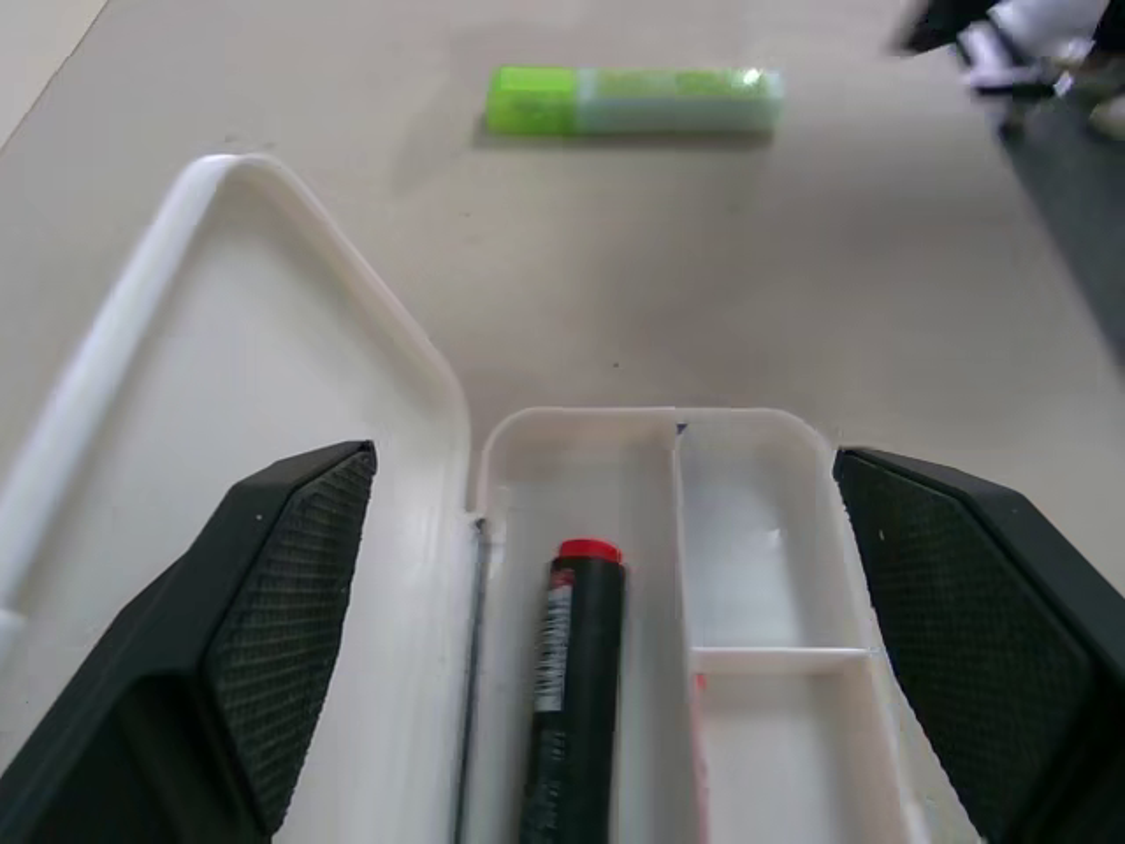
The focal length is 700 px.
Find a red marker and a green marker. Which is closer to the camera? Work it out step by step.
Red marker: at (575, 695), depth ≈ 15.3 cm
Green marker: at (631, 101), depth ≈ 27.3 cm
Compare the depths: 15.3 < 27.3
Answer: red marker
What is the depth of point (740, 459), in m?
0.187
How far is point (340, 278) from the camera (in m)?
0.155
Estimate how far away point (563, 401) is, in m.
0.204
